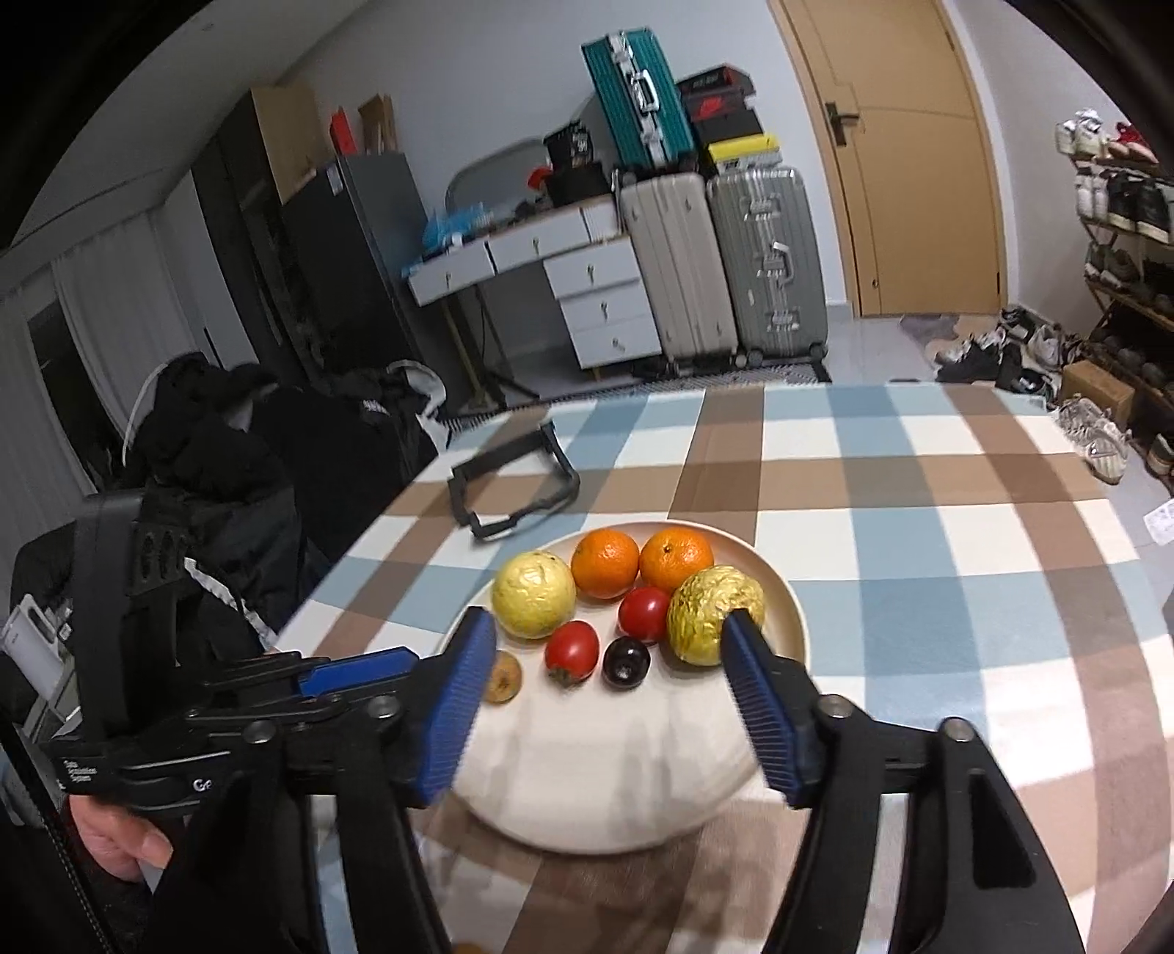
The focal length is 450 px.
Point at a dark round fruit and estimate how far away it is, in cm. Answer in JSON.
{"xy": [625, 660], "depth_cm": 20.7}
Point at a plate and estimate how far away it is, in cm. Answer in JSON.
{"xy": [585, 770], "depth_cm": 18.5}
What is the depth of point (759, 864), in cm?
13.0
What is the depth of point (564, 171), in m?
1.302
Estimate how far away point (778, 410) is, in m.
0.399
